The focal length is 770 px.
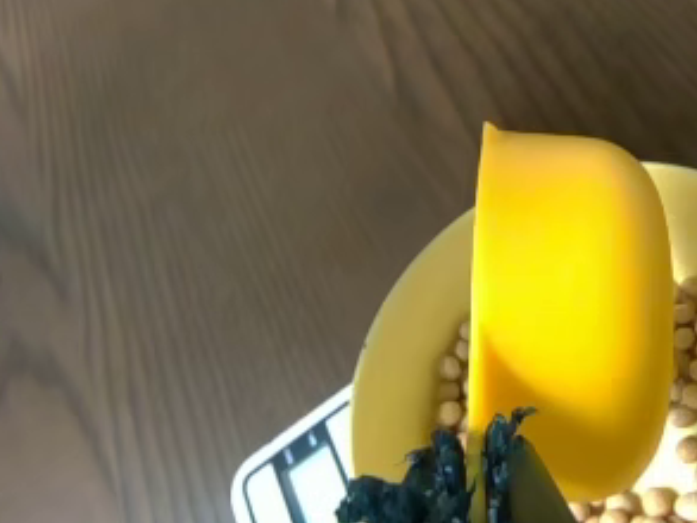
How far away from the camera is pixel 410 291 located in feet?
0.656

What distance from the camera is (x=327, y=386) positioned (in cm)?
29.6

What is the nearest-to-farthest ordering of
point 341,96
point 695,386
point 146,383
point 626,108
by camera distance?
1. point 695,386
2. point 626,108
3. point 146,383
4. point 341,96

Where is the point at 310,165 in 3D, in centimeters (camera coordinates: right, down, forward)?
(-1.6, -4.4, 35.2)

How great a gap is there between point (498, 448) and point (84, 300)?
320 millimetres

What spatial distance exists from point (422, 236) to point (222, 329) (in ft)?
0.306

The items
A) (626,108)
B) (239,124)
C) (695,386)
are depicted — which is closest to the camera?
(695,386)

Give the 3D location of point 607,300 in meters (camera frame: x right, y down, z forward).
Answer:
(0.036, 0.005, 0.104)

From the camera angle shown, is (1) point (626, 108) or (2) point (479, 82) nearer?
(1) point (626, 108)

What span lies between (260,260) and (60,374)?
0.105 m

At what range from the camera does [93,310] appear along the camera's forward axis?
14.66 inches

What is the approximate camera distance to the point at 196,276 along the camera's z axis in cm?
35.3

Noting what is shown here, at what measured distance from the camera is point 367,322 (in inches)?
11.83

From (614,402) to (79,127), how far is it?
39.6 centimetres

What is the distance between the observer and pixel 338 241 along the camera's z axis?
0.325m

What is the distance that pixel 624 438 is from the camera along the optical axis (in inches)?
4.21

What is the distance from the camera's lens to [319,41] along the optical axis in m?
0.388

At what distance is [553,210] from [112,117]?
1.206 ft

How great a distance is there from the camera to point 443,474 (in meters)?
0.090

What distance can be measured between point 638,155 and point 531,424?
20.3cm

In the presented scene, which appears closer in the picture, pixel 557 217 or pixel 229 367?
pixel 557 217

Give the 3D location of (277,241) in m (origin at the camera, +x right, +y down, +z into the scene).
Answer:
(-0.030, -0.009, 0.341)

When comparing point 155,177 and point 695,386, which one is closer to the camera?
point 695,386
